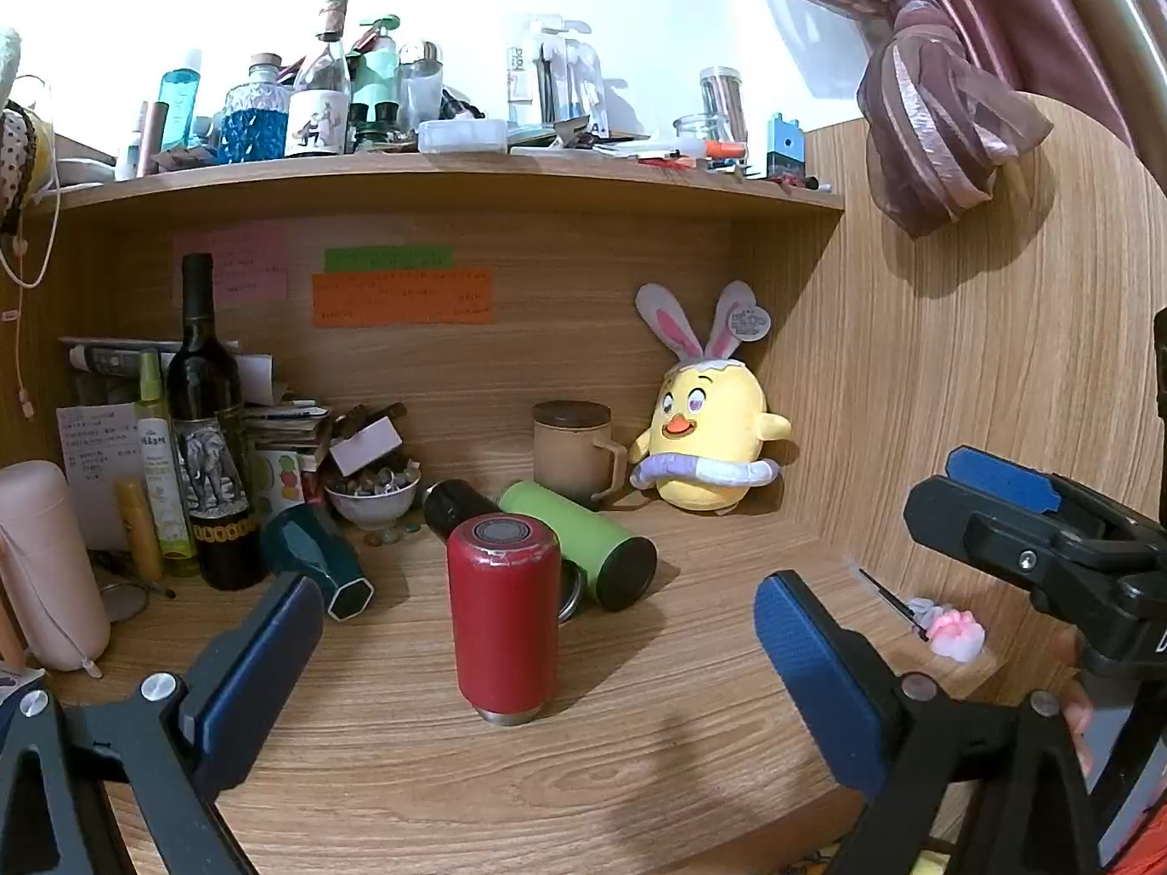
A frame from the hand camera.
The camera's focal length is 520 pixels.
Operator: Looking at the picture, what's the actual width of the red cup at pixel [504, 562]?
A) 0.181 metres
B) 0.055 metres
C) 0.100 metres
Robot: B) 0.055 metres
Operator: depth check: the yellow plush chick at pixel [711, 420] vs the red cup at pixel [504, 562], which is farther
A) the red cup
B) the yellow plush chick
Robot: B) the yellow plush chick
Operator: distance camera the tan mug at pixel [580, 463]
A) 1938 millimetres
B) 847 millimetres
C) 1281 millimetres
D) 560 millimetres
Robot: D) 560 millimetres
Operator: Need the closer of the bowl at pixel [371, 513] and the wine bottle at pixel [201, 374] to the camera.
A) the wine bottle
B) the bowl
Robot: A) the wine bottle
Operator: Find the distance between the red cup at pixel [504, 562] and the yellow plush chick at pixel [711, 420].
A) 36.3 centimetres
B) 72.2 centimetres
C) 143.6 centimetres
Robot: A) 36.3 centimetres
